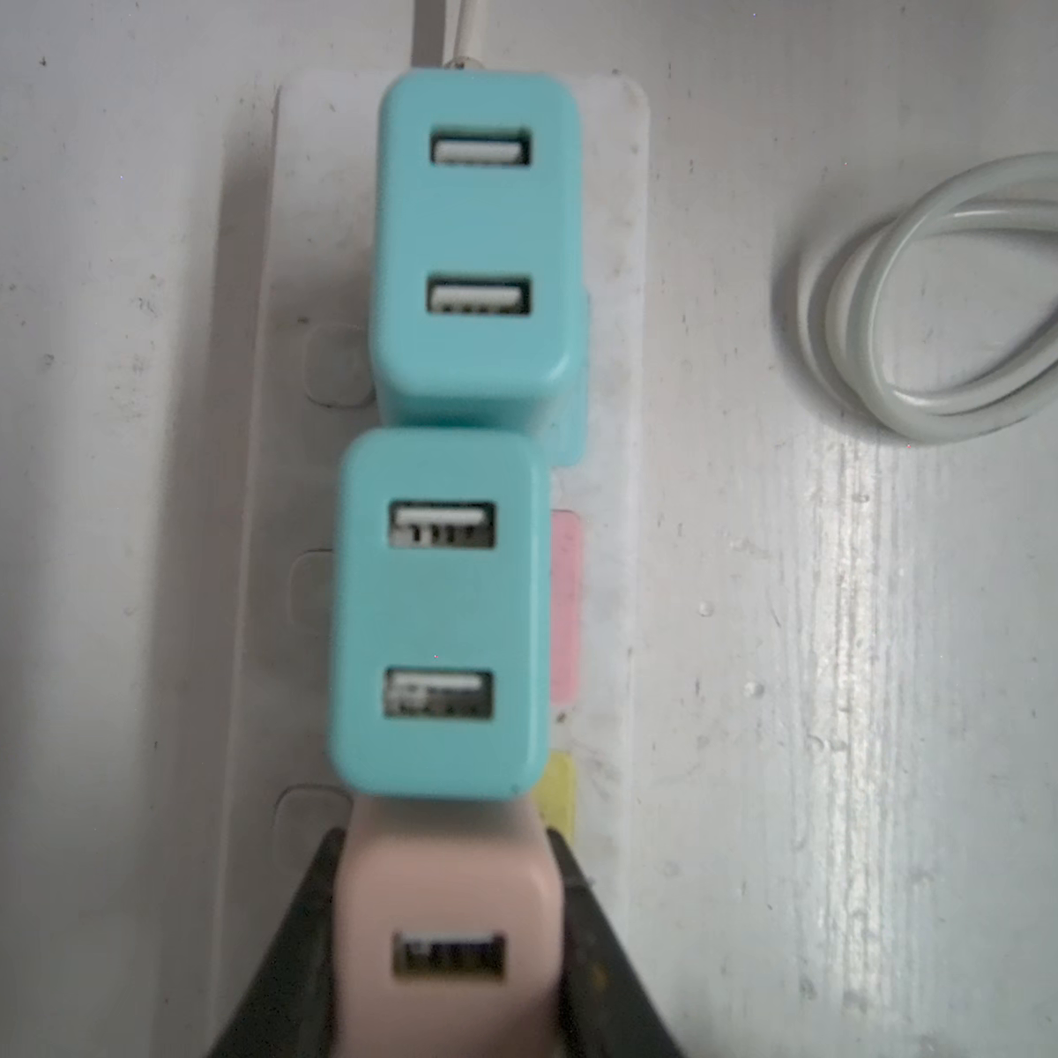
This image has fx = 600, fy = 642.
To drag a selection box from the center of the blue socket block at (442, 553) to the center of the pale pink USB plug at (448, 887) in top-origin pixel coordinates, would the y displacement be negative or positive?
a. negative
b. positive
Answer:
b.
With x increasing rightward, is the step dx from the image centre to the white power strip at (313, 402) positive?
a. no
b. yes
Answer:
a.
